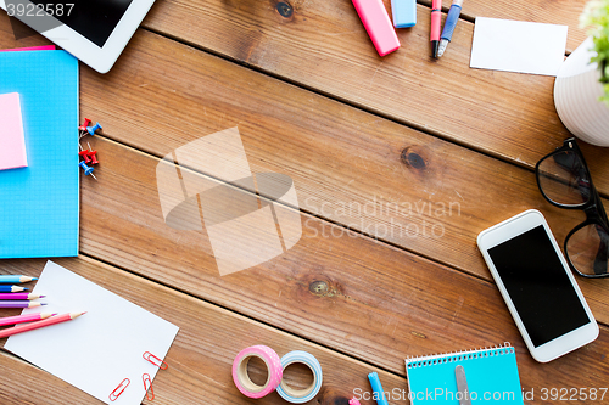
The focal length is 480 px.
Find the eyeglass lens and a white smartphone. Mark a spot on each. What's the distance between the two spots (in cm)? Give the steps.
Eyeglass lens: pixel (564, 179), depth ~ 41.4 cm
White smartphone: pixel (537, 286), depth ~ 41.5 cm
Gap in the image plane ~ 9.6 cm
Depth gap = 41.5 - 41.4 = 0.1 cm
Straight-line distance = sqrt(gap in the image plane**2 + depth gap**2) = sqrt(9.6**2 + 0.1**2) = 9.6 cm
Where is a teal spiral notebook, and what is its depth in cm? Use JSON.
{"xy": [478, 376], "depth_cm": 42.0}
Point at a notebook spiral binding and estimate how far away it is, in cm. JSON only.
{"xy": [458, 355], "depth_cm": 42.3}
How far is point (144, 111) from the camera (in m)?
0.421
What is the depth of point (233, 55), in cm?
41.9
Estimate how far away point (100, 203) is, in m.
0.422
